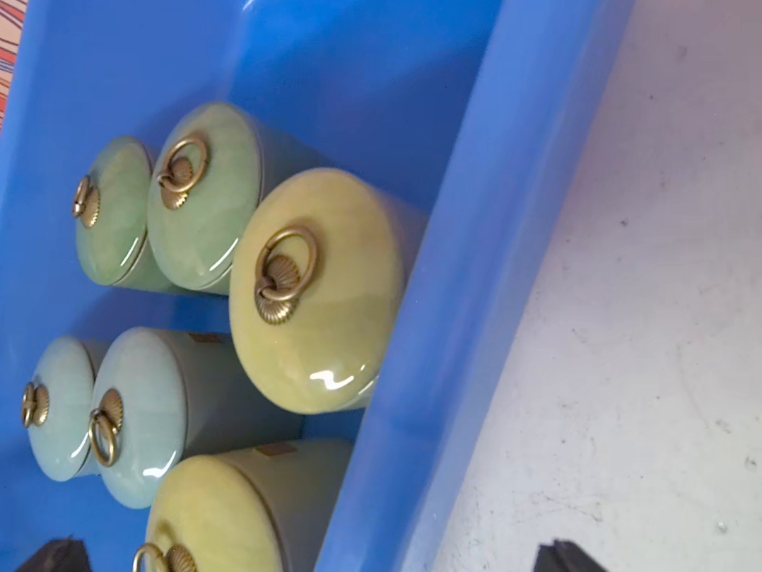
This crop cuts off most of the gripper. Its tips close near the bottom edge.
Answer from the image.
[request] how to center the jaws on the yellow canister at column 325, row 254? left or right, up or down, how much
In centimeters, please.
[reply] 0 cm right; 3 cm up.
[request] Tell me the along-axis distance from the gripper's tips to the yellow canister at column 325, row 254. In centimeters, please.
[reply] 7 cm.
